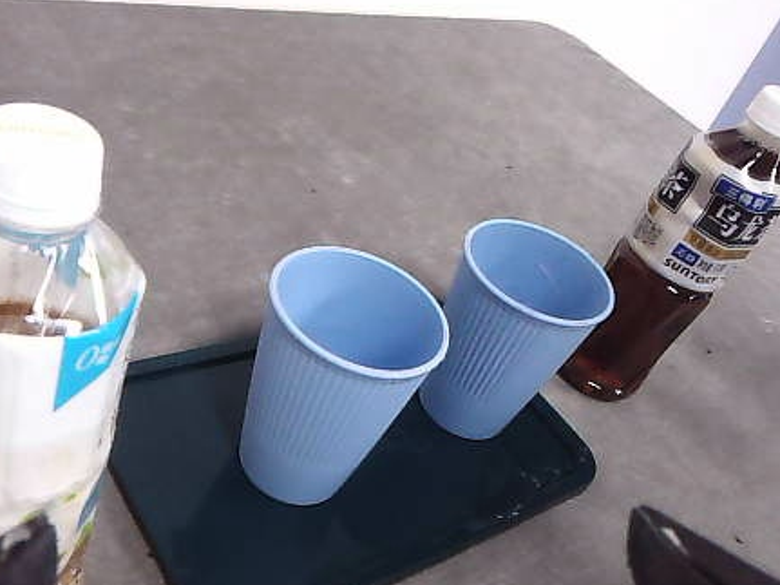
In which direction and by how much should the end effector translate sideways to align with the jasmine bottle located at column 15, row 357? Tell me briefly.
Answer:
Looks like 8.3 cm to the left.
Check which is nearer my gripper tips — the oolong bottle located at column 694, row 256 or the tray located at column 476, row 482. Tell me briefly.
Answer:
I'd say the tray.
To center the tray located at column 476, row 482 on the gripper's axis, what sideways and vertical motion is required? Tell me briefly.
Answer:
It's 7.2 cm to the right and 16.2 cm down.
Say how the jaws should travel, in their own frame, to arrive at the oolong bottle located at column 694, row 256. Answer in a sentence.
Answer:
It's 19.3 cm to the right, 4.7 cm down and 34.0 cm forward.
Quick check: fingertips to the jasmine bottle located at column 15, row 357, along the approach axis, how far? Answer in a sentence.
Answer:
The jasmine bottle located at column 15, row 357 is 8.6 cm ahead.
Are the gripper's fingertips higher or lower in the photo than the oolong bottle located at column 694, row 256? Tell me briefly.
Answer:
The gripper's fingertips are lower in the photo.
